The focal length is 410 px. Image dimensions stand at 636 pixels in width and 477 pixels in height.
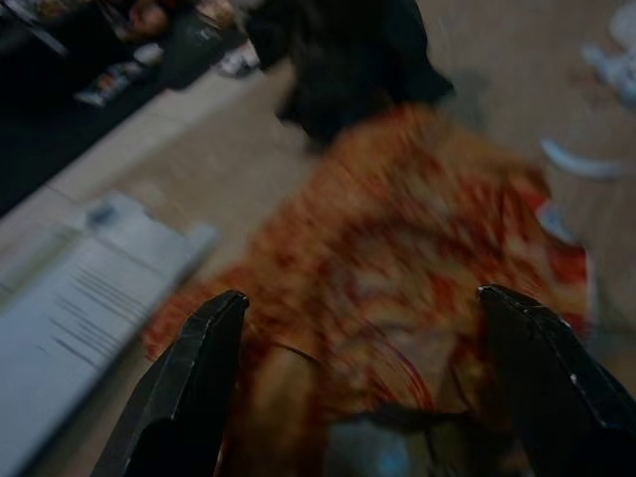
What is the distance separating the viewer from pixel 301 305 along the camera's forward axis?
0.111 meters

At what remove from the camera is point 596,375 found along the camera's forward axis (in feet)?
0.232

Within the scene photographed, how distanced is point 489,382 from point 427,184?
0.200 feet

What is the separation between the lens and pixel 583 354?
0.244 feet

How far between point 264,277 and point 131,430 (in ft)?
0.199

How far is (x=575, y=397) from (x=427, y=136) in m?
0.101

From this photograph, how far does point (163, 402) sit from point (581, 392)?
7.0 cm

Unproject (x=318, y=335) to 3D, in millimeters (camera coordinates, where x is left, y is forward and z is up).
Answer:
(2, 110, -26)

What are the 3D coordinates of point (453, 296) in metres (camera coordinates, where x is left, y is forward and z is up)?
(-0.036, 0.114, -0.016)

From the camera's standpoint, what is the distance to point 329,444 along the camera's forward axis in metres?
0.117

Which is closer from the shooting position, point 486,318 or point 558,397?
point 558,397

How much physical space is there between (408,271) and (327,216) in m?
0.030

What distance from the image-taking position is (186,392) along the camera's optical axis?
6.8 cm

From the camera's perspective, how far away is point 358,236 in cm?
12.2

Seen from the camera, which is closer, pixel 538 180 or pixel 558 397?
pixel 558 397

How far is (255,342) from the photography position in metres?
0.108

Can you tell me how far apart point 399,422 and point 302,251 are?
0.057 metres

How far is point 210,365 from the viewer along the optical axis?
80 mm

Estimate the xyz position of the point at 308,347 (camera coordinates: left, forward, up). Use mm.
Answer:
(4, 107, -29)

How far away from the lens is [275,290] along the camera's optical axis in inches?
4.41
